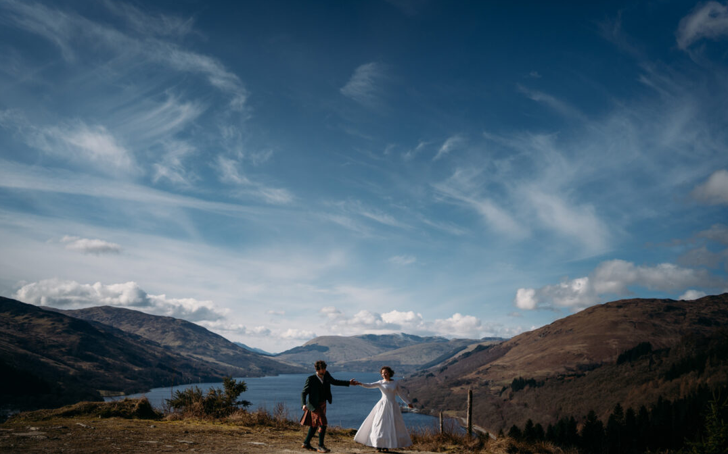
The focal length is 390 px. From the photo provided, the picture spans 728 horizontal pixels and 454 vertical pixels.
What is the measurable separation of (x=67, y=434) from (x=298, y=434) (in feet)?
23.9

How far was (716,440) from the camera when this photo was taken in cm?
1201

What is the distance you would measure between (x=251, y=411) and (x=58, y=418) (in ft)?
22.8

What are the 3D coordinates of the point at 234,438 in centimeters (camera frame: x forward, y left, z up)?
(1226, 405, -674)

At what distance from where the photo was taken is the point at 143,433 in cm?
1152

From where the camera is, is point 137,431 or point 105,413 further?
point 105,413

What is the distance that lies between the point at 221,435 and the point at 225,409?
508 cm

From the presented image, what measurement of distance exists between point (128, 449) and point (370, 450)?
6.66 m

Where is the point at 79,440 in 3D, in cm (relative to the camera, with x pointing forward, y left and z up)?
(973, 706, -538)

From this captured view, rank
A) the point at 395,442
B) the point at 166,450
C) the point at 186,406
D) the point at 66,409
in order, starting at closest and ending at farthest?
the point at 166,450
the point at 395,442
the point at 66,409
the point at 186,406

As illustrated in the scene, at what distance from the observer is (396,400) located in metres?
12.3

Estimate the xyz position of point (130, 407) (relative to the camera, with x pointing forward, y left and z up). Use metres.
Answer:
(15.41, 9.18, -7.24)

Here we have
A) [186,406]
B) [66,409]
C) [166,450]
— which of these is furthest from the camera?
[186,406]

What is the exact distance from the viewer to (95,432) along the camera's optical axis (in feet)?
36.2

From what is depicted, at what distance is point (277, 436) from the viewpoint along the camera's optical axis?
13.8 meters

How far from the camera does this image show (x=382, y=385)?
481 inches

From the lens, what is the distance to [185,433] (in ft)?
40.3

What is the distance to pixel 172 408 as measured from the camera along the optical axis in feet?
56.1

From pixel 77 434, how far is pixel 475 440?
13.4m

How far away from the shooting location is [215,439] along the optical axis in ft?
38.6

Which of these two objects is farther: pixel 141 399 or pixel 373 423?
pixel 141 399

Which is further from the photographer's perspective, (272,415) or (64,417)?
(272,415)

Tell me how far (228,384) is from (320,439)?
8891 mm
